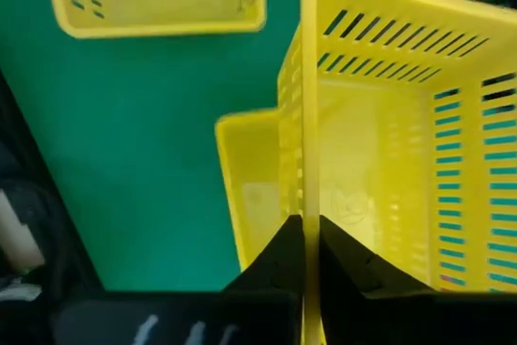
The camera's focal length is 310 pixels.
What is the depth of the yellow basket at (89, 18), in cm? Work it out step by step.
Real size ≈ 10.7 cm
Edges: (57, 19), (264, 19)
Apparent size = 264 − 57 = 207 px
Distance from the camera = focal length × real size ÷ apparent size = 310 × 10.7 ÷ 207 = 16.0 cm
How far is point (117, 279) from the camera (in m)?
0.246
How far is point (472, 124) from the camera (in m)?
0.143
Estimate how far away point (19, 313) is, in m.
0.201
